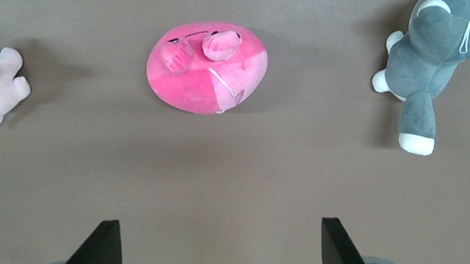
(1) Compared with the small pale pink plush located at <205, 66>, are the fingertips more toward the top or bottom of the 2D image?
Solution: Bottom
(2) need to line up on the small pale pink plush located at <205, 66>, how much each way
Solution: Left: 4.0 cm / up: 7.1 cm
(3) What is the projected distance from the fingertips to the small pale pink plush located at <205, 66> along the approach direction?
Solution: 31.9 cm
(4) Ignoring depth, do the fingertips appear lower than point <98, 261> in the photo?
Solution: No
